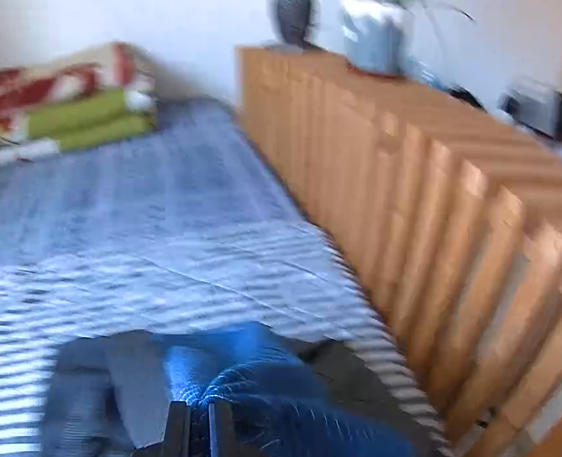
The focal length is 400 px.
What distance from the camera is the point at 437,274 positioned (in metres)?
0.43

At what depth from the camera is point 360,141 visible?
23.18 inches

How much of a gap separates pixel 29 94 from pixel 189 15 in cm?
85.0

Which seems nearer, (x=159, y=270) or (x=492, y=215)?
(x=492, y=215)

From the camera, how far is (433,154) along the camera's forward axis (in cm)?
41.3

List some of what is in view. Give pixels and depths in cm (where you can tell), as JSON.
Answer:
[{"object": "blue garment", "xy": [301, 436]}, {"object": "slatted wooden rail", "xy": [492, 246], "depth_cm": 32.8}]

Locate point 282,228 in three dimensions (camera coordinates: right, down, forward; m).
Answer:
(0.003, -0.001, 0.748)

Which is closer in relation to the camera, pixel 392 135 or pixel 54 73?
pixel 392 135

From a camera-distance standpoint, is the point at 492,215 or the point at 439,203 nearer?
the point at 492,215

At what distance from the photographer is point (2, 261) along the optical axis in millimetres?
651

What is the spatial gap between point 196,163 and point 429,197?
0.76 m

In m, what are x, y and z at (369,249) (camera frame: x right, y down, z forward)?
(0.137, 0.029, 0.605)

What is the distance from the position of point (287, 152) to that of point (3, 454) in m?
0.84

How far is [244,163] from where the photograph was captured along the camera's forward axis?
105.9 cm

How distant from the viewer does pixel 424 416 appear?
1.291 ft

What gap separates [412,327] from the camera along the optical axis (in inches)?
18.63

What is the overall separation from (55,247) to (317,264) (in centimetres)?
49.8

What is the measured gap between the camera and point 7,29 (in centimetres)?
132.3
